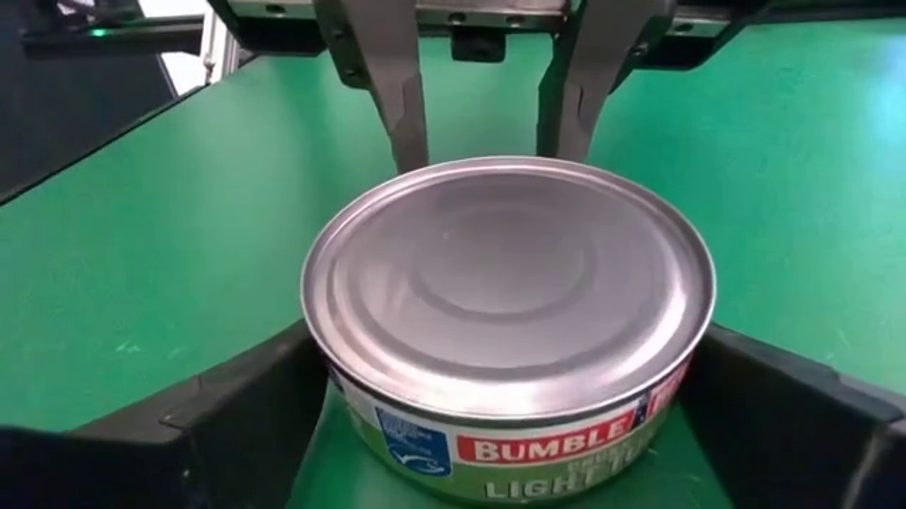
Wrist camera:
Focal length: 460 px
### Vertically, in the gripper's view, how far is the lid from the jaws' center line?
Jog 0.020 meters up.

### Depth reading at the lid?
Close to 0.091 meters.

